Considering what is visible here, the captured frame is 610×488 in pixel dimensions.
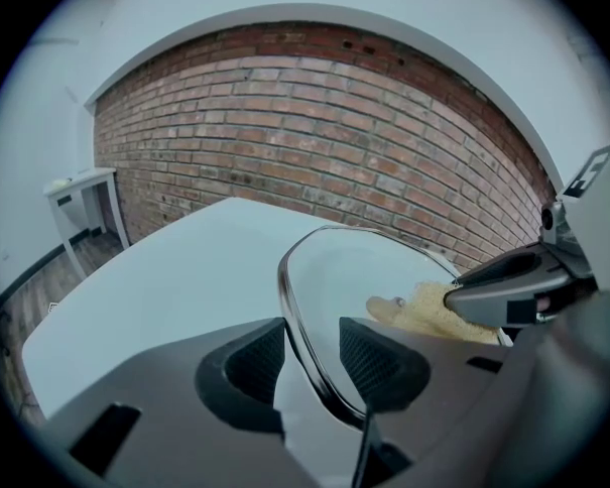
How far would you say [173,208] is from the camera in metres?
0.679

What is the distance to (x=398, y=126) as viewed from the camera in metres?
0.382

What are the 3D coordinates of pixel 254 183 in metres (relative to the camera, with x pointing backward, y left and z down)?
(-0.558, 0.198, -0.238)

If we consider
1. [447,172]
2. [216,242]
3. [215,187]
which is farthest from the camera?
[215,187]

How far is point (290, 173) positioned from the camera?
0.522 metres

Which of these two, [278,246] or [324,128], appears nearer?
[278,246]

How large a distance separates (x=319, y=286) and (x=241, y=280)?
10.7 cm

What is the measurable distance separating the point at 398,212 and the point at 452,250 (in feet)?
1.188

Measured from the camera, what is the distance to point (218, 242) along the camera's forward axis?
245mm

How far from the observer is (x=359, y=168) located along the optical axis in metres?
0.475

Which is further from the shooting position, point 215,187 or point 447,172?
point 215,187

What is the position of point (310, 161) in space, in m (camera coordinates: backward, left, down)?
(-0.492, -0.016, -0.287)

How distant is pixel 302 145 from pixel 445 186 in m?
0.556

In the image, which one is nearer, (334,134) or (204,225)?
(204,225)

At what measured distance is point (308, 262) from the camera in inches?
9.98

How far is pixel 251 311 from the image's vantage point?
155mm

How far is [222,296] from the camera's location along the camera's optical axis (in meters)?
0.160

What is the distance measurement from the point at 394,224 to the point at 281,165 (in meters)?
0.483

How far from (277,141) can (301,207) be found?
0.839 ft

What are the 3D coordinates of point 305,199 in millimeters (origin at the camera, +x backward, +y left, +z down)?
(-557, 1, -169)

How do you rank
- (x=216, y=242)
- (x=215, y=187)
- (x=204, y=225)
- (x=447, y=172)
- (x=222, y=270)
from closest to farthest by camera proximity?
1. (x=222, y=270)
2. (x=216, y=242)
3. (x=204, y=225)
4. (x=447, y=172)
5. (x=215, y=187)

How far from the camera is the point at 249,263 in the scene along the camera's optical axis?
22.1 centimetres
